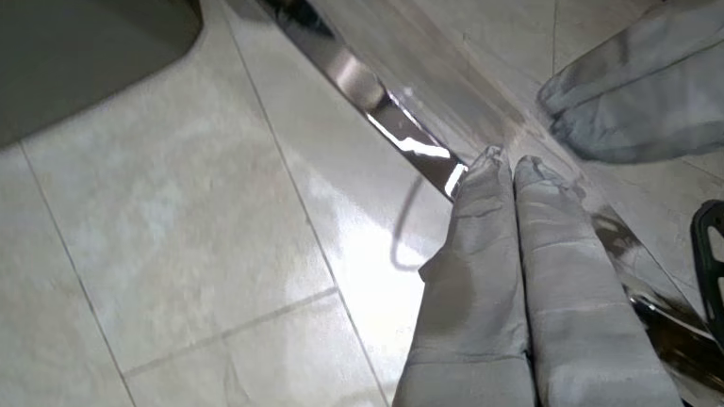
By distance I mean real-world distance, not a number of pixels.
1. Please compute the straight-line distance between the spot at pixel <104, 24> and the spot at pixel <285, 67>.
0.265 m
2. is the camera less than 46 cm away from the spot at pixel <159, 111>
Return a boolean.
false
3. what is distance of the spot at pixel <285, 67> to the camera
0.927 m
